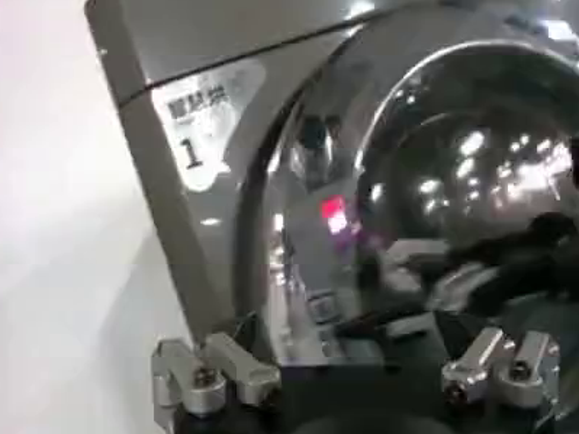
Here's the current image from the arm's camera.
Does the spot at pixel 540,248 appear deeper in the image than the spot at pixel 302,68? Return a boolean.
False
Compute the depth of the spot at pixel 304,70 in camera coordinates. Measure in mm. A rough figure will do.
The distance from the camera to the spot at pixel 304,70 is 534mm.
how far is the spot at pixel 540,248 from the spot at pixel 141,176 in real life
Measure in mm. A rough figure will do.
The estimated distance from the spot at pixel 540,248 to the spot at pixel 141,176 is 407mm.
